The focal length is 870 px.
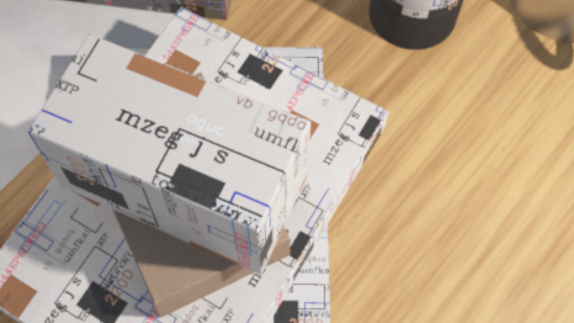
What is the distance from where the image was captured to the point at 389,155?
556 millimetres

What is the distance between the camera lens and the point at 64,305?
0.466m

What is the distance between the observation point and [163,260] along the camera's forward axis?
0.444 metres

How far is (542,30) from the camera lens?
586 millimetres

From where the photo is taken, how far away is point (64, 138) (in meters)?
0.394

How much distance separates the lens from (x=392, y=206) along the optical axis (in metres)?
0.543

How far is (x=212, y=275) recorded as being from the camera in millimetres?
442

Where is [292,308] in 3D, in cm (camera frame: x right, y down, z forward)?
(0.3, 8.2, 49.1)

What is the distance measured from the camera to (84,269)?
1.553ft

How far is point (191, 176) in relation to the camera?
387 millimetres
